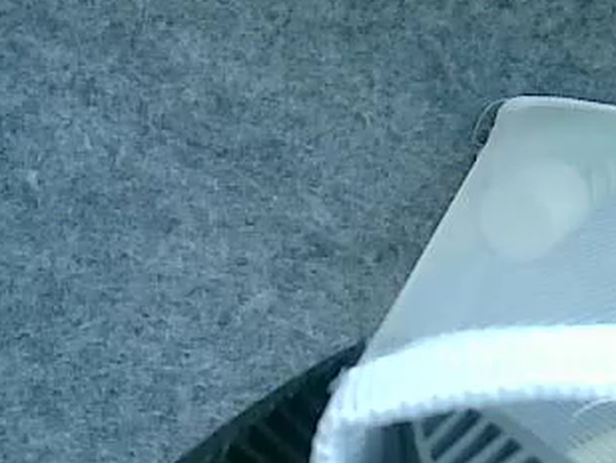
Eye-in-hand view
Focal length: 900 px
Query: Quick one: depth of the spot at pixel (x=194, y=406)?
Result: Approx. 28.3cm
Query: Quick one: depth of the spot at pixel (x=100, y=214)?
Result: Approx. 28.6cm
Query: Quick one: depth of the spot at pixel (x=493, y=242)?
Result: Approx. 27.0cm
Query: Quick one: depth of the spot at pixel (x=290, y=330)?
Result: Approx. 28.3cm
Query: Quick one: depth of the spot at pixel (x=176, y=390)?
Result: Approx. 28.4cm
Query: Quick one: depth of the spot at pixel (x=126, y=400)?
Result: Approx. 28.4cm
